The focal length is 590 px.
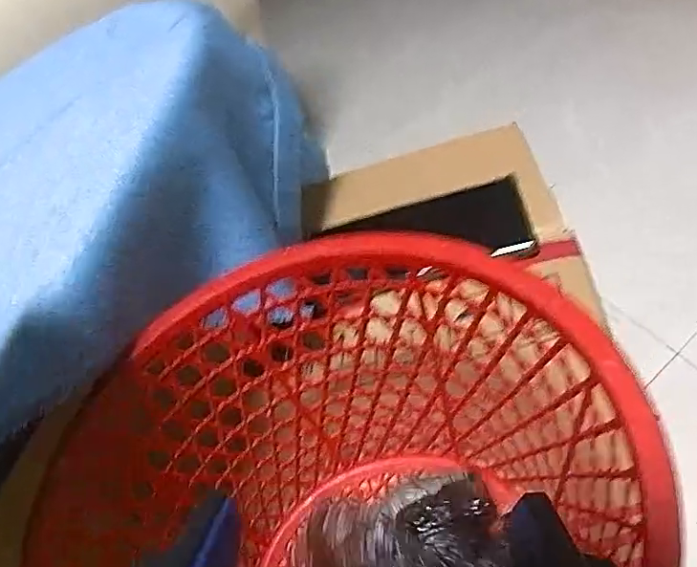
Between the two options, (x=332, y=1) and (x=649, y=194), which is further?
(x=332, y=1)

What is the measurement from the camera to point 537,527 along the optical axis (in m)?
0.094

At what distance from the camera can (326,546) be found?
25.5 cm

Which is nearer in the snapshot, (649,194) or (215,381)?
(215,381)

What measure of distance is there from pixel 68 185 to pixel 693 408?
0.734 metres

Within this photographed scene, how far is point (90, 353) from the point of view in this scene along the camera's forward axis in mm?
224

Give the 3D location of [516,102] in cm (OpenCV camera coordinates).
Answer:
(36.7, -40.6, 122.4)

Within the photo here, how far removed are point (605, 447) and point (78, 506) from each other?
210mm

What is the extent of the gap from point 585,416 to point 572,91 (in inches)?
46.11

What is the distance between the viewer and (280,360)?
279 millimetres

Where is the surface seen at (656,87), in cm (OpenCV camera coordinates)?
(65.7, -44.2, 110.1)

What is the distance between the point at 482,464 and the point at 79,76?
44.9cm

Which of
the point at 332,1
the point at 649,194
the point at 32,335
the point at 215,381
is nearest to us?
the point at 32,335

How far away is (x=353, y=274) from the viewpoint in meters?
0.249

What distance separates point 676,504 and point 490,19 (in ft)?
5.434

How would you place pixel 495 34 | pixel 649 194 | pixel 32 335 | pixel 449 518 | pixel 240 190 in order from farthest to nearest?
pixel 495 34 → pixel 649 194 → pixel 240 190 → pixel 449 518 → pixel 32 335

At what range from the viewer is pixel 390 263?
22.9cm

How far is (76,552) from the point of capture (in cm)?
21.1

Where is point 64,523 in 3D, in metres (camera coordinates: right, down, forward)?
(-0.121, 0.098, 0.212)

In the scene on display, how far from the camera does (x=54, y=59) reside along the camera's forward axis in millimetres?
599

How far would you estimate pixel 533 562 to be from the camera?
0.090m

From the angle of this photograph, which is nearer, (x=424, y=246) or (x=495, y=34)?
(x=424, y=246)

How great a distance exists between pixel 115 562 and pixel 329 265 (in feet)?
0.539
